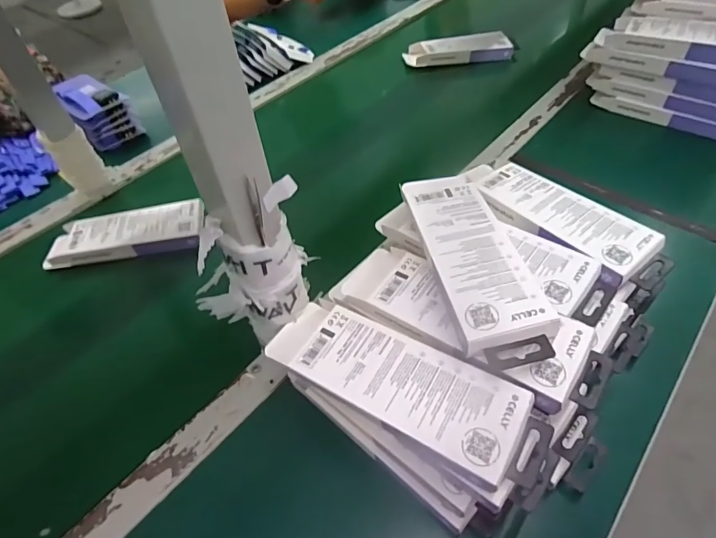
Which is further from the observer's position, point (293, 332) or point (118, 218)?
point (118, 218)

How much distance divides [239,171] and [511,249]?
0.228 m

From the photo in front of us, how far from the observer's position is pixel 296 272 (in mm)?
370

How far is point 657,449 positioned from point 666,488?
0.284 ft

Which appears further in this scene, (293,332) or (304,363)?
(293,332)

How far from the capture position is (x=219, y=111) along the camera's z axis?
0.243 meters

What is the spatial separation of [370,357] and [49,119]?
0.530 metres

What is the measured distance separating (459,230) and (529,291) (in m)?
0.083

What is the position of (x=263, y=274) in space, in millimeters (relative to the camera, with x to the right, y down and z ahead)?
(-73, 4, 338)

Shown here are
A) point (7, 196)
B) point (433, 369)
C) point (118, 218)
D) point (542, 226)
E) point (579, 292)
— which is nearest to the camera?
point (433, 369)

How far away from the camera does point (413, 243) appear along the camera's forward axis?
0.436m

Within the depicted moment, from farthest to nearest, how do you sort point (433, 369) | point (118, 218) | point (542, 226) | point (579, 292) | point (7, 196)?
point (7, 196)
point (118, 218)
point (542, 226)
point (579, 292)
point (433, 369)

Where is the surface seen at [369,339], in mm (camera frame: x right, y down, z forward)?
(9, 57, 356)

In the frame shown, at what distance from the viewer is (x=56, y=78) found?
0.840 meters

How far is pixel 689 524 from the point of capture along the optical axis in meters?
0.957

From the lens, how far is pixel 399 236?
441 millimetres

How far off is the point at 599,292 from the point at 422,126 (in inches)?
25.95

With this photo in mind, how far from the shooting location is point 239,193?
0.943 feet

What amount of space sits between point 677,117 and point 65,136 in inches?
35.03

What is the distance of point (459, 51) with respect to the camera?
0.850 metres

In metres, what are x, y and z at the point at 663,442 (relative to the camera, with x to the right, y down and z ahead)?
(0.730, 0.416, 1.052)

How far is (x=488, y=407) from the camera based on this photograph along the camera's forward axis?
31.1cm

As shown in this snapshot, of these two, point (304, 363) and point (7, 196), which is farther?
point (7, 196)
